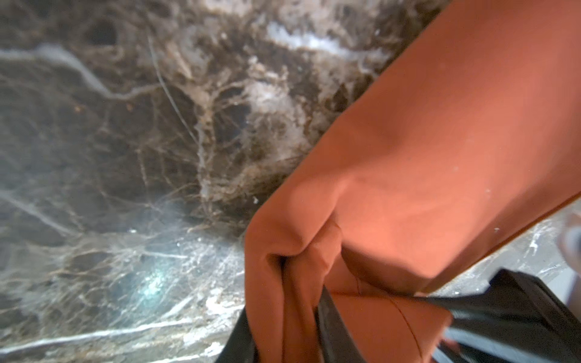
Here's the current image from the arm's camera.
Question: quick check: the orange fabric at [448, 158] left or right of the tool tip
Reply in plain English.
Answer: That's right.

Question: End effector frame, image vertical: up or down toward the orange fabric at [448, 158]? Reply in plain English.
Answer: Looks like up.

Question: how far is the orange fabric at [448, 158] in front of gripper along the direction its pointing
No need to be exact. Reply in plain English.
Answer: It's 2 centimetres.

